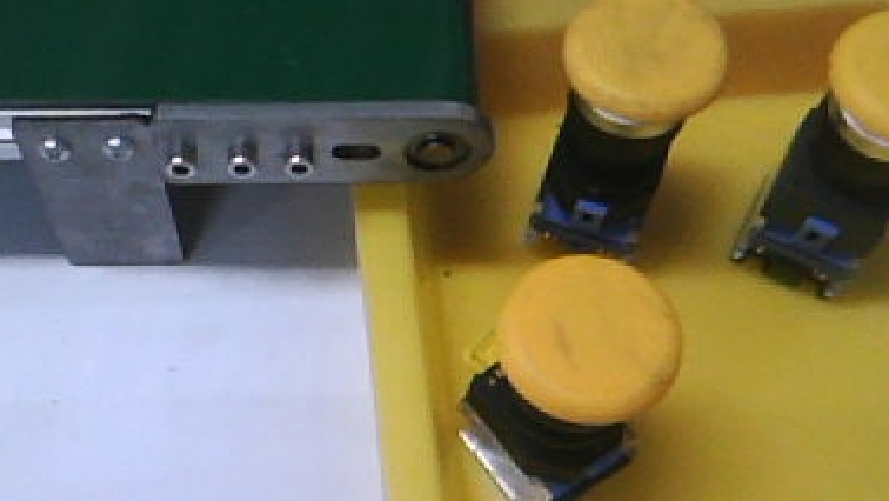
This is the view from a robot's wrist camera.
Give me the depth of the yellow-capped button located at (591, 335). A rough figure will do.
237 mm.
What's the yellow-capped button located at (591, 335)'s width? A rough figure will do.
Somewhere near 37 mm.
